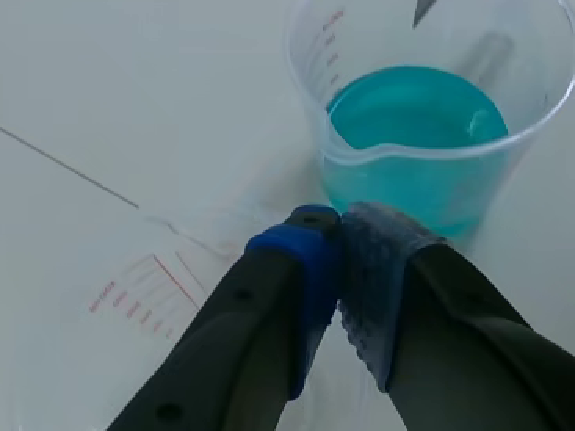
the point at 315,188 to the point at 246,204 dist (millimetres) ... 33
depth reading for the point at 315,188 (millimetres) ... 291
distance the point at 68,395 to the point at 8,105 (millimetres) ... 163
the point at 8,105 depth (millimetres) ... 328
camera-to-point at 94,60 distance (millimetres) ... 337
